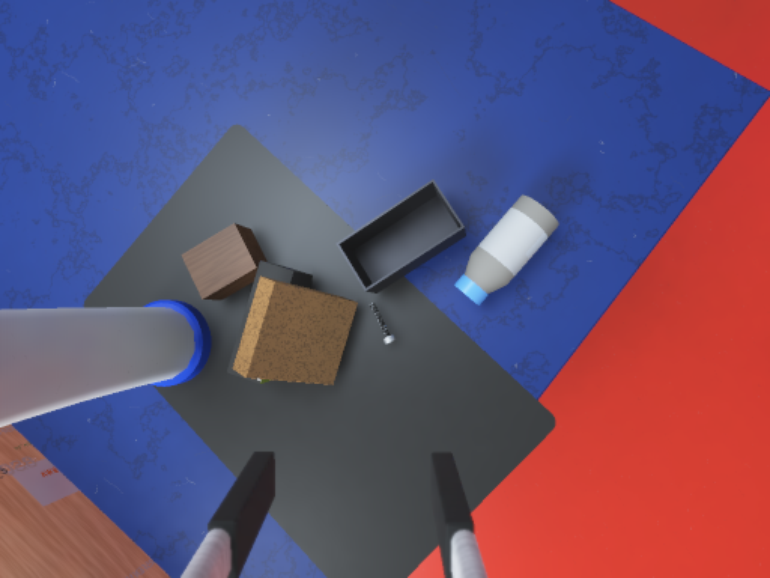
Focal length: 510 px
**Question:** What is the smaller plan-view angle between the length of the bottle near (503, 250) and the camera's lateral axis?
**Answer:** 49°.

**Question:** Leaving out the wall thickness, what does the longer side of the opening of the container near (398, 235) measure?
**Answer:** 10.1 centimeters.

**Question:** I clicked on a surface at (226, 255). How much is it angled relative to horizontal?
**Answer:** 0°.

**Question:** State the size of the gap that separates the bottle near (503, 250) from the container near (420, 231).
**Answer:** 1.7 centimeters.

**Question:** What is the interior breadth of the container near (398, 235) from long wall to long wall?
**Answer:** 4.8 centimeters.

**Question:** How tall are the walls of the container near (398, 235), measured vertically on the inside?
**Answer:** 5.1 centimeters.

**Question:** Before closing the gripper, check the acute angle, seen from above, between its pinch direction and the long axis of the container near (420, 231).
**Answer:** 32°.

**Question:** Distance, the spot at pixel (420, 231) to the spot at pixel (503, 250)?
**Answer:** 9.2 centimeters.

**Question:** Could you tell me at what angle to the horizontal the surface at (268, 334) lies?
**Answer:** 56°.

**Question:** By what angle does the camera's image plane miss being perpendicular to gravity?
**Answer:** 11°.

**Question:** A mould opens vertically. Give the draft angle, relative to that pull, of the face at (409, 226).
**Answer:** 89°.

